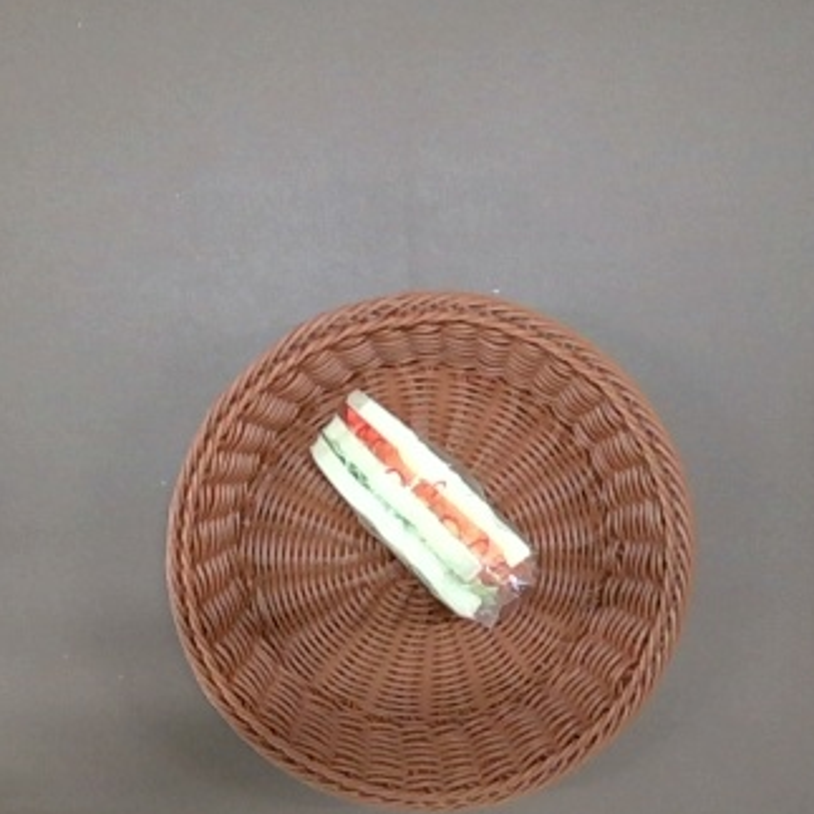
The basket is roughly 29.1 cm across.
The direct distance between the sandwich at (417, 505) and the basket at (258, 641) works out to 15.0 cm.
Checking the sandwich against the basket, the one with less depth is the sandwich.
